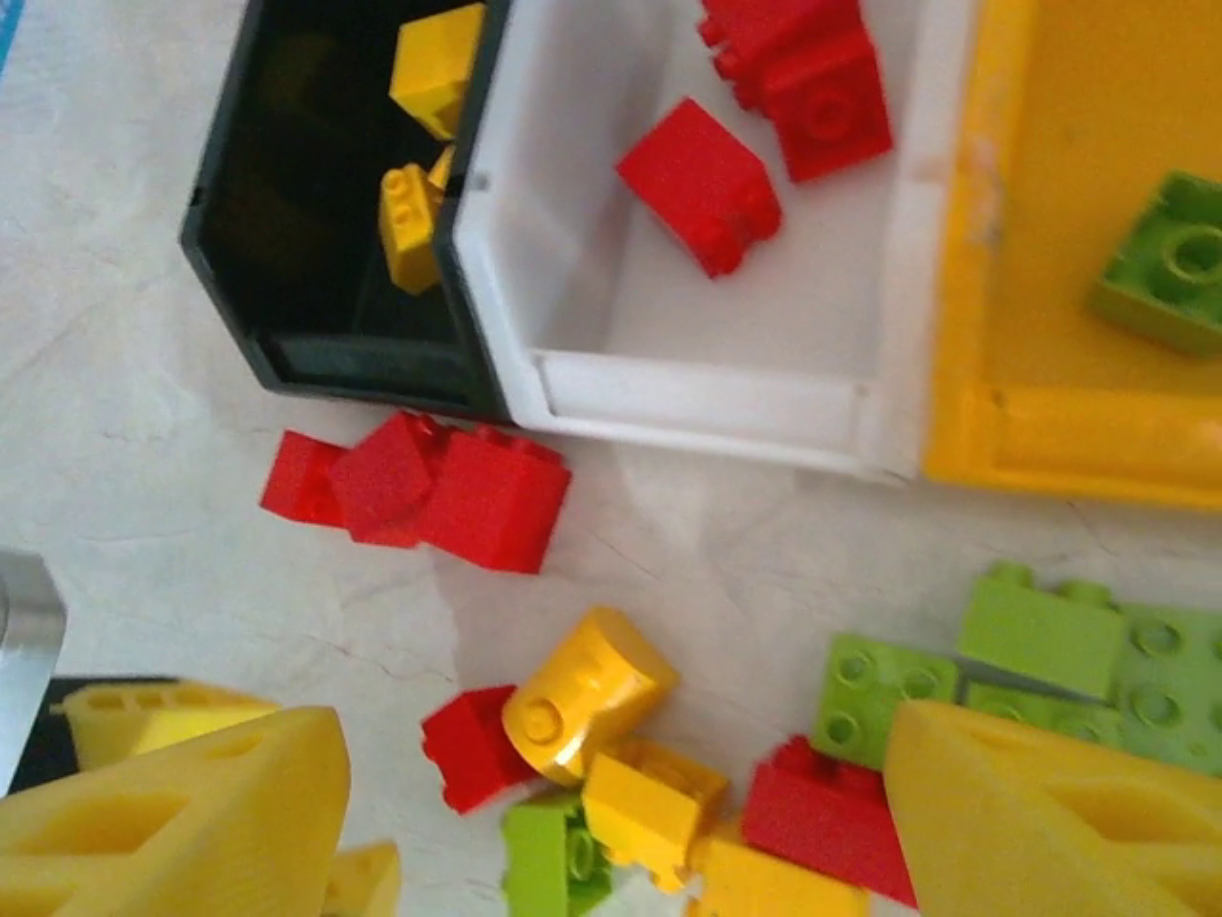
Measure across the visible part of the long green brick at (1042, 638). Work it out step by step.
Actual span ~ 2.0 cm
Edges: (1031, 676), (1056, 592)
Span in the image = sqrt((1056 - 1031)**2 + (676 - 592)**2) = 88 px
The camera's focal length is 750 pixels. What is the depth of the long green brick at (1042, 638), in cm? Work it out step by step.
Distance from the camera = focal length * actual span / span in the image = 750 * 2.0 / 88 = 17.0 cm
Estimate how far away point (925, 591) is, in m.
0.209
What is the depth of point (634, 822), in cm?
20.0
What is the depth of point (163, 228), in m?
0.399
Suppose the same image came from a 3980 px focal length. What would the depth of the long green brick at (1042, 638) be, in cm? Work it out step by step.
Distance from the camera = focal length * actual span / span in the image = 3980 * 2.0 / 88 = 90.5 cm
